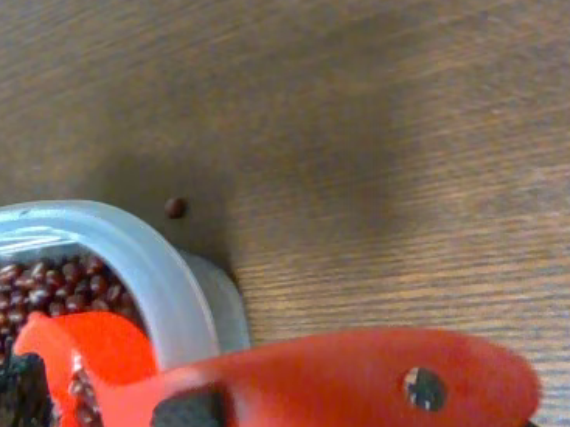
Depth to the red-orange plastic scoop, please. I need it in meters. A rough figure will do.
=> 0.07 m.
